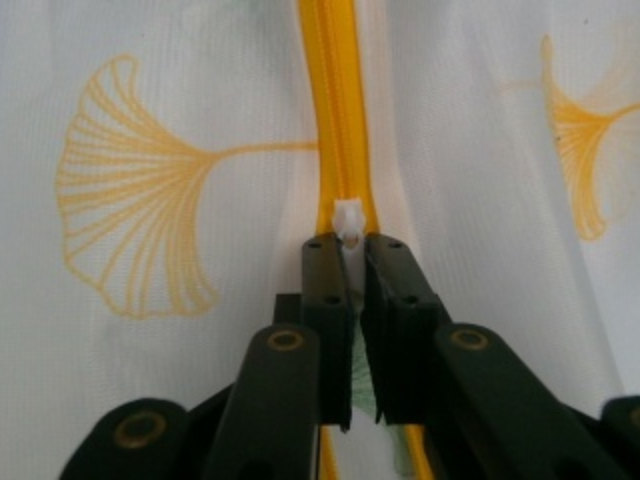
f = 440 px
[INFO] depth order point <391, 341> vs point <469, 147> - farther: point <469, 147>
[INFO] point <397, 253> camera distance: 9 cm
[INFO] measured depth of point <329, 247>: 9 cm
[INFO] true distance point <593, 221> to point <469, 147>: 5 cm
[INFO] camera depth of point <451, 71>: 13 cm
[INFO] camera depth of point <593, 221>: 13 cm
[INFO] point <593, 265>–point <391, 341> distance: 9 cm
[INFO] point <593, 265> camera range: 13 cm
